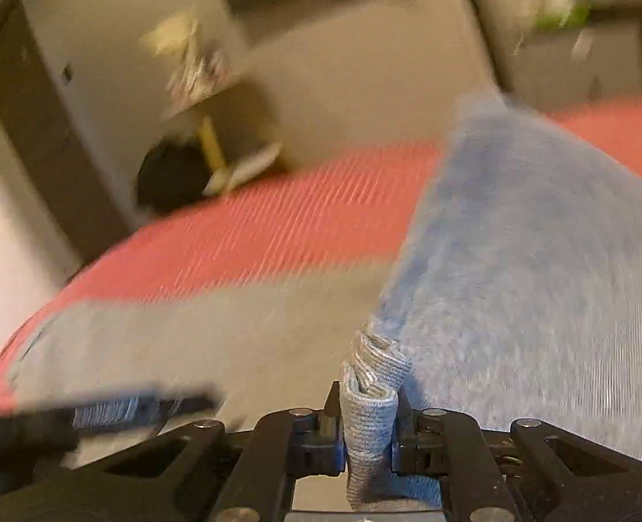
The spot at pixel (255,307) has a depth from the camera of 39.4 cm.
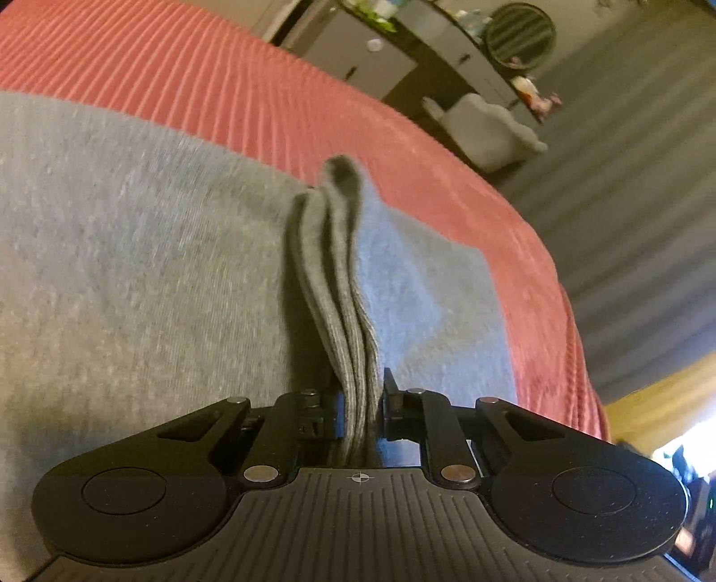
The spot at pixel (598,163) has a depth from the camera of 118.8 cm.
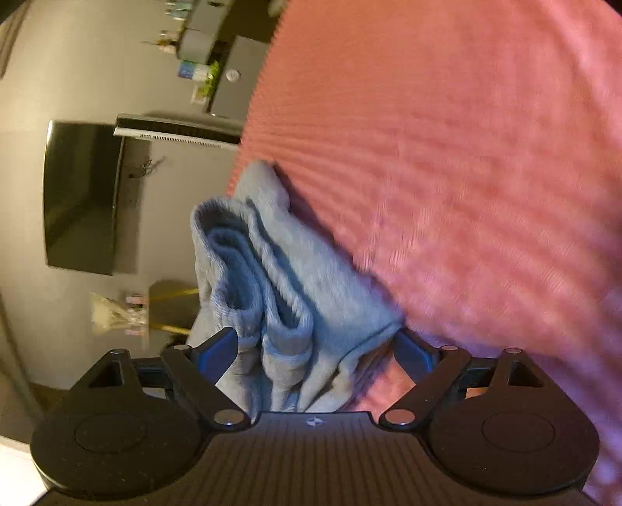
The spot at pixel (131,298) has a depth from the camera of 157.7 cm.
